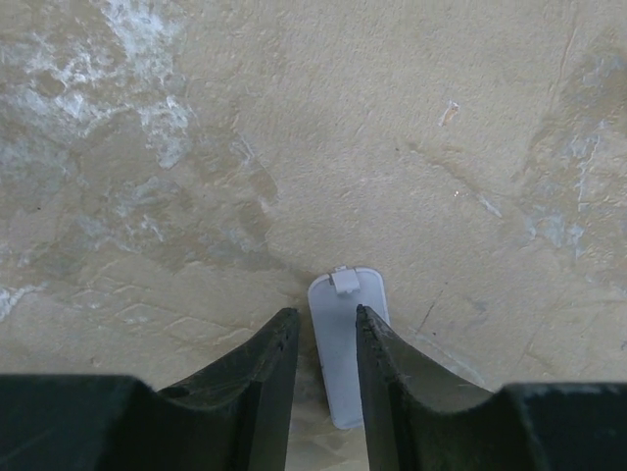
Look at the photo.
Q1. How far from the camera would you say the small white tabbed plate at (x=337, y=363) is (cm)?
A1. About 15.6 centimeters.

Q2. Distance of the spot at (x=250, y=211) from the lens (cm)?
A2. About 14.5 centimeters.

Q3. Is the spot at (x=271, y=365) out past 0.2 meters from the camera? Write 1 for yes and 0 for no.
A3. 0

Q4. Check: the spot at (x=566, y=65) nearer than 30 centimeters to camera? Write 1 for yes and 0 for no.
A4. 1

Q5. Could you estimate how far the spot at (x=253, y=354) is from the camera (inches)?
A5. About 3.7 inches.

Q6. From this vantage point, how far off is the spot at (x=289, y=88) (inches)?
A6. About 5.5 inches.

